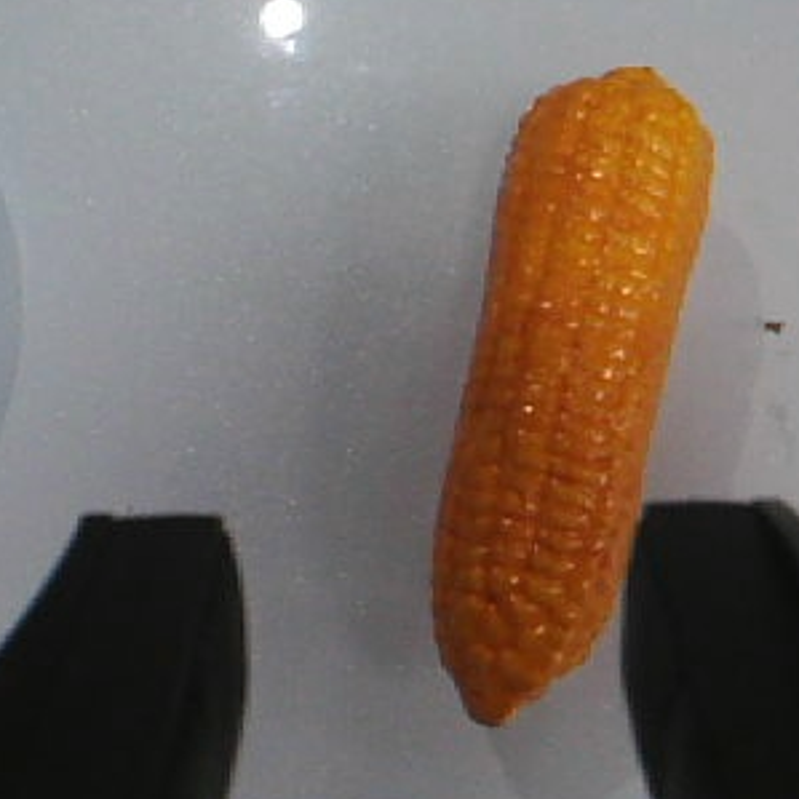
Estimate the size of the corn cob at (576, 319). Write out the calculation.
Actual span ≈ 13.6 cm
Edge pixels: (485, 723), (633, 69)
Span in the image = √((633 − 485)² + (723 − 69)²) = 671 px
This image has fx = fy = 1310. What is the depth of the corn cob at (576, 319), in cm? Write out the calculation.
Distance from the camera = focal length × actual span ÷ span in the image = 1310 × 13.6 ÷ 671 = 26.6 cm
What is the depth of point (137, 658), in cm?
9.0
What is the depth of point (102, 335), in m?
0.321
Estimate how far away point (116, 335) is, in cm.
32.1
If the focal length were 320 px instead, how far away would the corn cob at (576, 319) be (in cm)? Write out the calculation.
Distance from the camera = focal length × actual span ÷ span in the image = 320 × 13.6 ÷ 671 = 6.5 cm
